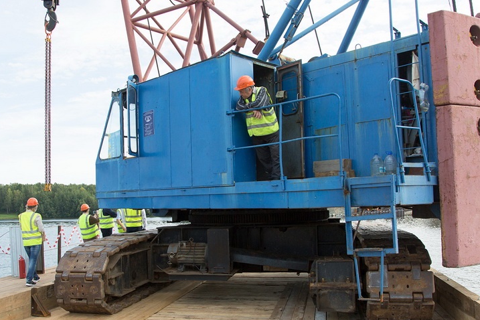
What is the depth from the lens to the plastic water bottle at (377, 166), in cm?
549.6
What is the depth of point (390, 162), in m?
5.520
